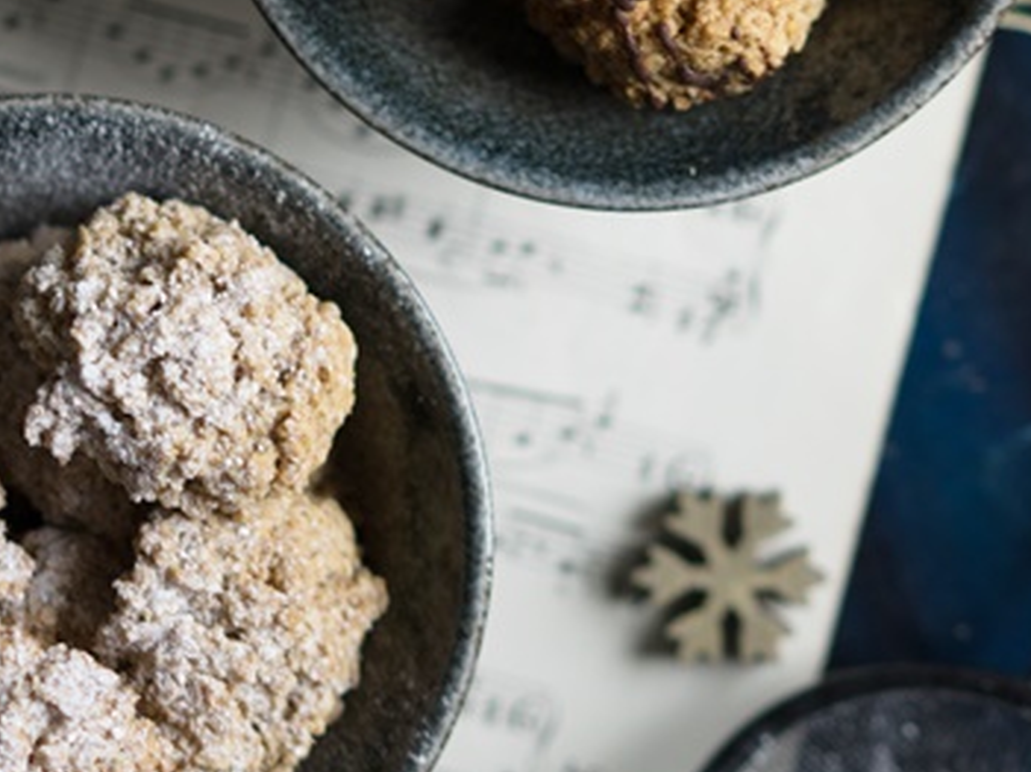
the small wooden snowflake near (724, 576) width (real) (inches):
1.1
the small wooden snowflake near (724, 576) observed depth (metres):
0.568
